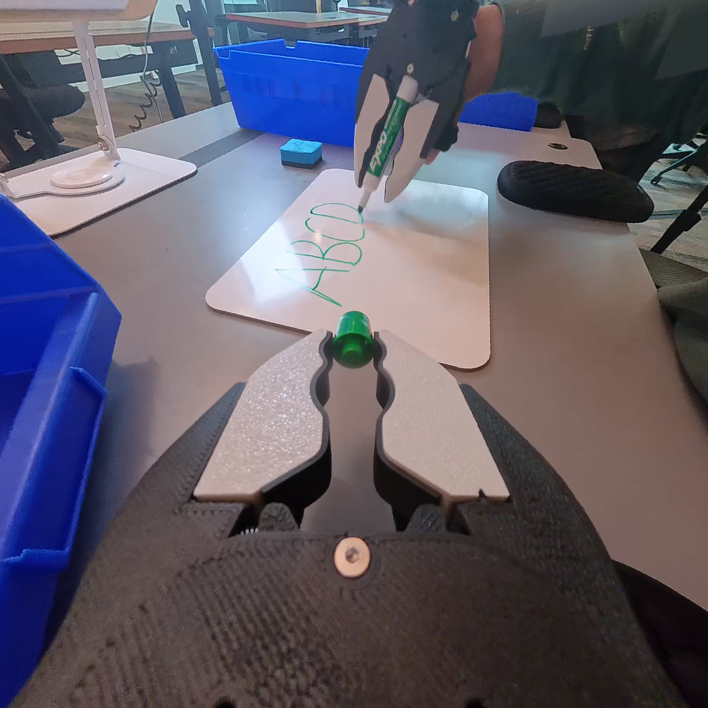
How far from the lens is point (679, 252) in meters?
1.707

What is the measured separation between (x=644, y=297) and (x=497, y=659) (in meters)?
0.353

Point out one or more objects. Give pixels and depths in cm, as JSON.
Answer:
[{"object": "whiteboard", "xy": [429, 276], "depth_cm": 27.7}, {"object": "grey table", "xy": [160, 253], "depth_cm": 28.5}, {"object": "green marker cap", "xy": [353, 339], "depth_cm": 12.2}]

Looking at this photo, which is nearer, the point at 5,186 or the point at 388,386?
the point at 388,386

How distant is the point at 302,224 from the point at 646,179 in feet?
10.780

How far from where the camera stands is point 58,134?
1785mm

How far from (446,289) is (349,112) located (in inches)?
15.25

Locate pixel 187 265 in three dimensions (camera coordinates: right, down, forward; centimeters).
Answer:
(-15.4, -8.1, 27.4)

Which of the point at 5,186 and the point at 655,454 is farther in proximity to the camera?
the point at 5,186

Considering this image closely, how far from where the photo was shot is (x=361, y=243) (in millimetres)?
309

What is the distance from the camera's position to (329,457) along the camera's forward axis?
0.076m

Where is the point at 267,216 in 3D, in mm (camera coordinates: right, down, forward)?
(-98, -157, 339)

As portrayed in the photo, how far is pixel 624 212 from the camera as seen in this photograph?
1.183 feet

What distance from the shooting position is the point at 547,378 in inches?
8.21

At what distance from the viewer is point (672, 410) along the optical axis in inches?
7.71

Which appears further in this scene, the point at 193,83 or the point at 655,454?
the point at 193,83

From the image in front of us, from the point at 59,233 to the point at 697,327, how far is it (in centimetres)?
57.0

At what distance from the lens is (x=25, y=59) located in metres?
1.094
